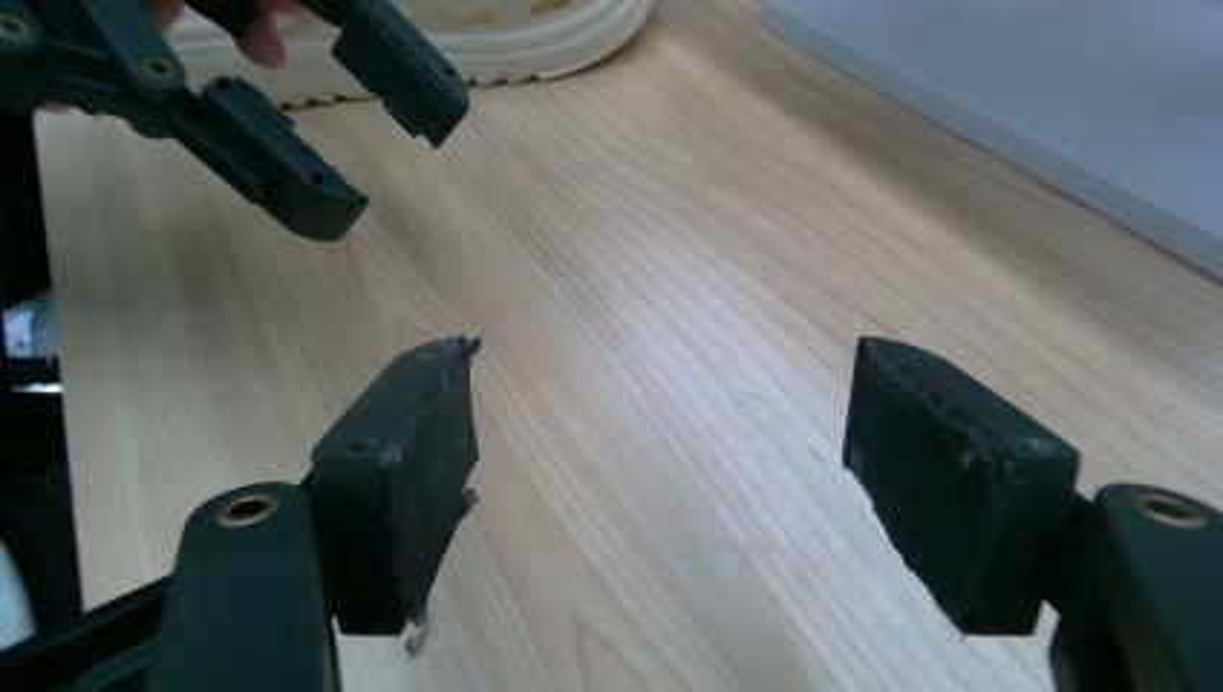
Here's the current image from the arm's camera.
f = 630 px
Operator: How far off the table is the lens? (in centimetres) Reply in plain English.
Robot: It's 17.5 centimetres up.
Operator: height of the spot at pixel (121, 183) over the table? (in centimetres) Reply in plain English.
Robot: It's 0.0 centimetres up.
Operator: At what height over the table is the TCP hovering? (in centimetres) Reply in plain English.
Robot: The drop is 7.7 centimetres.
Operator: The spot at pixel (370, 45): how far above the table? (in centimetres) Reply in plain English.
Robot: It's 8.3 centimetres up.
